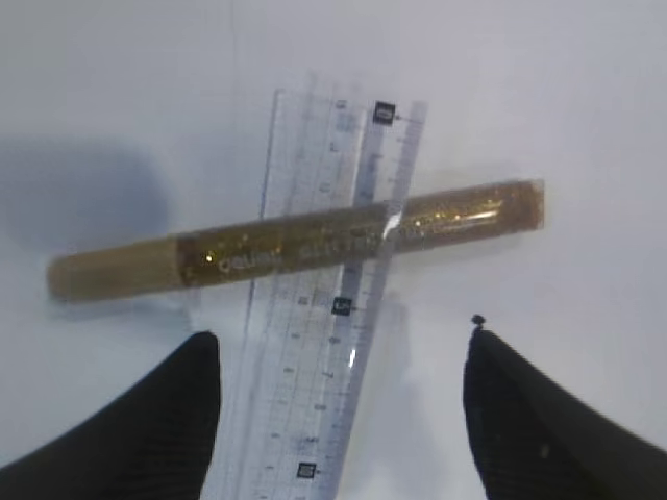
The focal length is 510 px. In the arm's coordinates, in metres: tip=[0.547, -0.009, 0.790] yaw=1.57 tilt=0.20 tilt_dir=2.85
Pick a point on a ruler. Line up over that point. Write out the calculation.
Ruler: at (313, 395)
Going straight down, the gripper lands at: (336, 327)
Error right in the image ≈ -0.007 m
Error up in the image ≈ -0.020 m
Image right, in the arm's axes = (cos(yaw), sin(yaw)) = (cos(1.57), sin(1.57)) = (0.001, 1.000)
Image up, in the arm's axes = (-sin(yaw), cos(yaw)) = (-1.000, 0.001)
Move = error right × image right + error up × image up = -0.007 × (0.001, 1.000) + (-0.020) × (-1.000, 0.001) = (0.020, -0.007) m
New position = tip + move = (0.547, -0.009) + (0.020, -0.007) = (0.567, -0.016) m
Distance to move = √(0.020² + (-0.007)²) = 0.021 m
Lined up to begin with (within 0.02 m)? 0.021 ≥ 0.02, so no
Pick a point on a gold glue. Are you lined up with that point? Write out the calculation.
Gold glue: at (302, 249)
Going straight down, the gripper lands at: (336, 327)
Error right in the image ≈ -0.010 m
Error up in the image ≈ 0.025 m
Image right, in the arm's axes = (cos(yaw), sin(yaw)) = (cos(1.57), sin(1.57)) = (0.001, 1.000)
Image up, in the arm's axes = (-sin(yaw), cos(yaw)) = (-1.000, 0.001)
Move = error right × image right + error up × image up = -0.010 × (0.001, 1.000) + 0.025 × (-1.000, 0.001) = (-0.025, -0.010) m
New position = tip + move = (0.547, -0.009) + (-0.025, -0.010) = (0.522, -0.019) m
Distance to move = √((-0.025)² + (-0.010)²) = 0.027 m
Lined up (within 0.02 m)? 0.027 ≥ 0.02, so no
